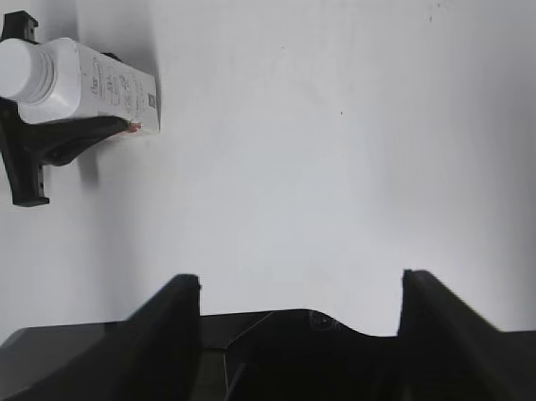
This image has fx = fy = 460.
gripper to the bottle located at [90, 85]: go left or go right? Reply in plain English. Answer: For alignment with the bottle located at [90, 85], the direction of travel is left.
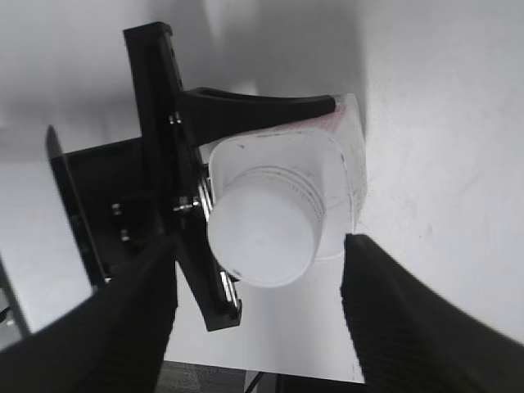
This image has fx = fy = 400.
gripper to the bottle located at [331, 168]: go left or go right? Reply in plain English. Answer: For alignment with the bottle located at [331, 168], the direction of travel is right.
